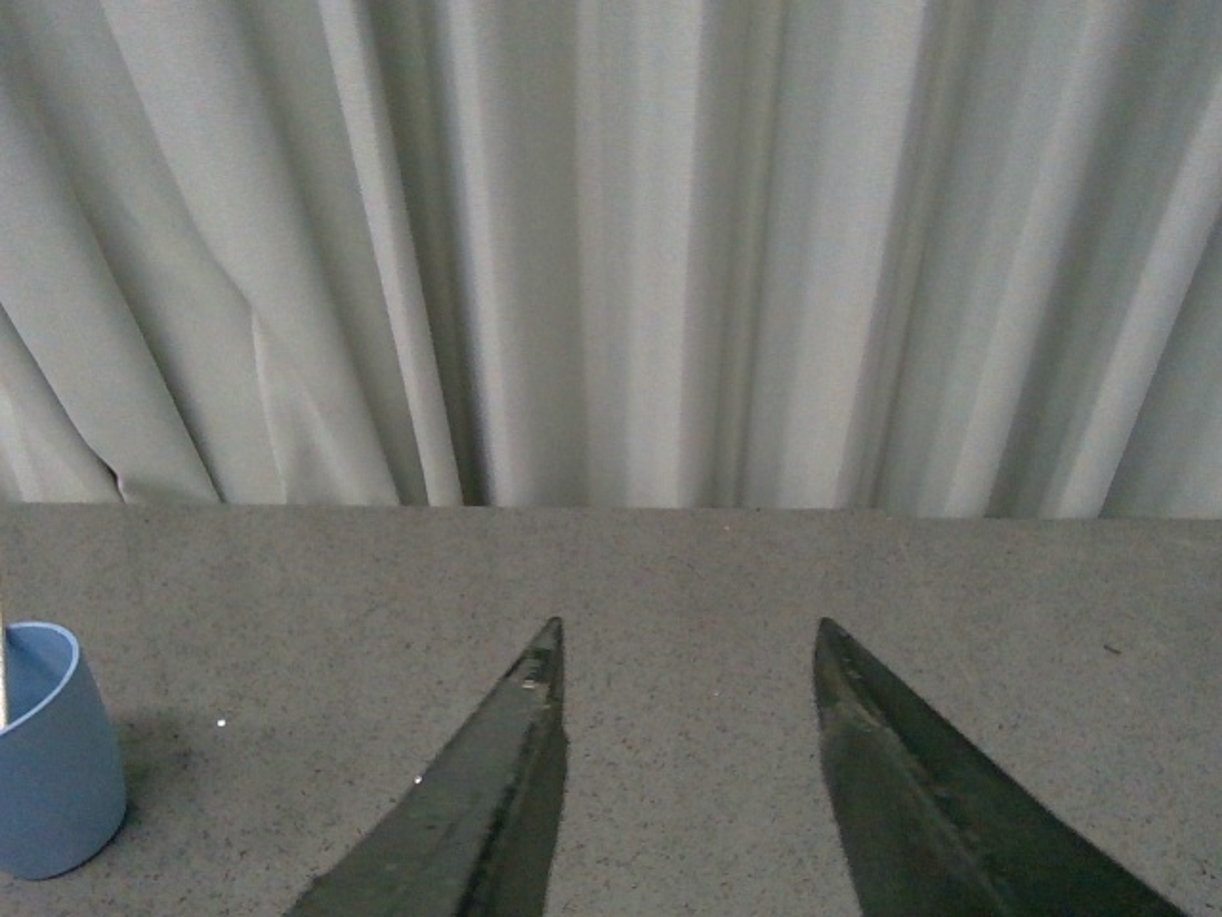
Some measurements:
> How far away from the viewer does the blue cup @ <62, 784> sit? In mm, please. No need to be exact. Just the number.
340
